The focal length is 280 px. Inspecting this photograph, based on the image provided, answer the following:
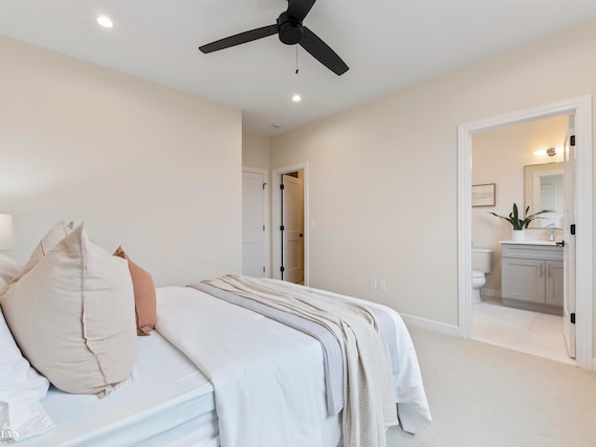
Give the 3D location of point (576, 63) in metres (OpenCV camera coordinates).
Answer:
(2.19, -1.26, 2.29)

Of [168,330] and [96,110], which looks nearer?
[168,330]

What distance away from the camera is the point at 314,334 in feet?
4.15

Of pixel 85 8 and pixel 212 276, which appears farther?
pixel 212 276

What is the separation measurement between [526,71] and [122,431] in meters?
3.57

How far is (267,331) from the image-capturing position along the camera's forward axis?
131 centimetres

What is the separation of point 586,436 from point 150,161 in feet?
12.9

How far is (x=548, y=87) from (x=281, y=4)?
2.27m

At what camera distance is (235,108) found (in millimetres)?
3742

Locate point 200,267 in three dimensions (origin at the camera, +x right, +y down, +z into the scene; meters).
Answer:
(-1.19, 0.54, 3.41)

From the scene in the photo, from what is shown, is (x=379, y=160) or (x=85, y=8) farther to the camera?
(x=379, y=160)

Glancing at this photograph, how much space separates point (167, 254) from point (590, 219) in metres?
3.85

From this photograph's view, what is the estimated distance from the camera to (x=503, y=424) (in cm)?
164

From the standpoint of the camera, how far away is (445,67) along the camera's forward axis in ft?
9.37

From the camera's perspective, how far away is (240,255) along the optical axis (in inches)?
149

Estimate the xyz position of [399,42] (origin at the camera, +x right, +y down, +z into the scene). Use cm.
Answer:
(86, -155, 244)

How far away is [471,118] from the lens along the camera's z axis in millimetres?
2809

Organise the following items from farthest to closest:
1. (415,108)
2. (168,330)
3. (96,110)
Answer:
(415,108)
(96,110)
(168,330)

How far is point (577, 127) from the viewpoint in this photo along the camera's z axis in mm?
2292

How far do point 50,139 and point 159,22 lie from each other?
1.44m

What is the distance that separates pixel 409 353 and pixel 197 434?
3.73ft

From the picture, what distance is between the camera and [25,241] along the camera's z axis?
237cm

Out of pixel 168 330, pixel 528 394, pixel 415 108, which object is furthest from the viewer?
pixel 415 108
